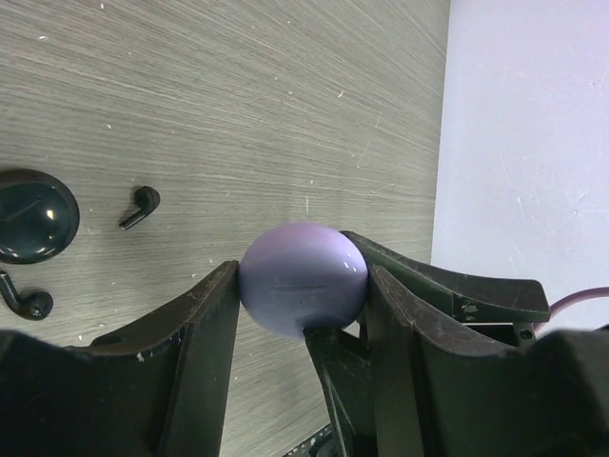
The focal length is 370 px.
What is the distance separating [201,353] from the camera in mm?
95

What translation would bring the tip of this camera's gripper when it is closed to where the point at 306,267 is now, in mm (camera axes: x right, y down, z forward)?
(3, -4, -21)

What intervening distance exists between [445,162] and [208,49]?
0.54 metres

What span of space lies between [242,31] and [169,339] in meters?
0.29

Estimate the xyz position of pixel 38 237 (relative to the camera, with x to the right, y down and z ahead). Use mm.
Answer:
(-136, 4, 188)

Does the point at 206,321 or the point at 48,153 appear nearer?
the point at 206,321

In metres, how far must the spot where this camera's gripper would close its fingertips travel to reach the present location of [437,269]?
0.08

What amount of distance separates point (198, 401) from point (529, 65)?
2.443 feet

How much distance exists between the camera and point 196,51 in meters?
0.27

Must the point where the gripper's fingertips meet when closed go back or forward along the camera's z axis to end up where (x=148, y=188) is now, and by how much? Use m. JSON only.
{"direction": "forward", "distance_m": 0.095}

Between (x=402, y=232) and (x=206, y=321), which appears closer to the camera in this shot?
(x=206, y=321)

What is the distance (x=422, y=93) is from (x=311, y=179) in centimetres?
32.4

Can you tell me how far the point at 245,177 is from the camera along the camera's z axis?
0.32 meters

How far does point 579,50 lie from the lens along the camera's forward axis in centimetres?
58.4

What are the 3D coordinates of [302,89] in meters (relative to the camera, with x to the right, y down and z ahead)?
(-0.003, -0.139, 0.368)

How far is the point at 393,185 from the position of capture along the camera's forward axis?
1.780ft

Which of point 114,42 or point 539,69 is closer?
point 114,42

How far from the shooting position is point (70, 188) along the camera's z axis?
0.706 feet

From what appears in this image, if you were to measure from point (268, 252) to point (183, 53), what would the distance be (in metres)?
0.20

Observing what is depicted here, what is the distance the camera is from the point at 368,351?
13.6 cm

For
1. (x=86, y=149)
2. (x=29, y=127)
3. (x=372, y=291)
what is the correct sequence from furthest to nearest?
(x=86, y=149)
(x=29, y=127)
(x=372, y=291)

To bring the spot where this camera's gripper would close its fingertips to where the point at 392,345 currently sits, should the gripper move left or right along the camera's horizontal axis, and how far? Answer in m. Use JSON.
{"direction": "right", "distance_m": 0.026}

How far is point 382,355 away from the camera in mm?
112

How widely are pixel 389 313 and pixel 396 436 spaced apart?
31 mm

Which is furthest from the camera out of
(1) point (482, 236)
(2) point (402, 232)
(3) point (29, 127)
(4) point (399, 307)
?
(1) point (482, 236)

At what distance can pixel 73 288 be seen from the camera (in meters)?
0.22

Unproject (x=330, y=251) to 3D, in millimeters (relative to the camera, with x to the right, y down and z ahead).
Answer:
(9, 8, 129)
